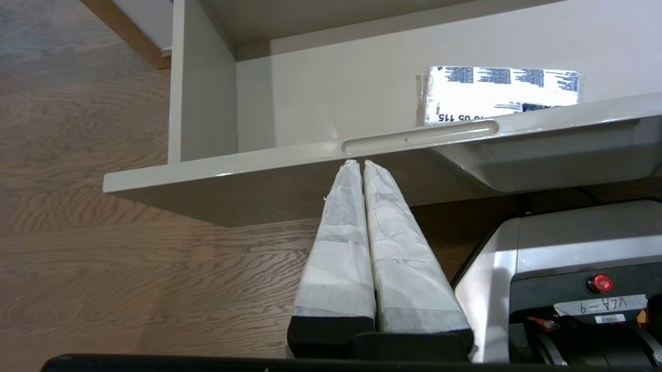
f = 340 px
| less depth (the spot at (447, 52) vs the spot at (49, 128)) | The spot at (447, 52) |
| 3D distance between the spot at (349, 84) and the spot at (447, 52) | 152 mm |
| the spot at (524, 143) depth (from camera) | 277 mm |
| the spot at (107, 200) camera distance | 1006 mm |
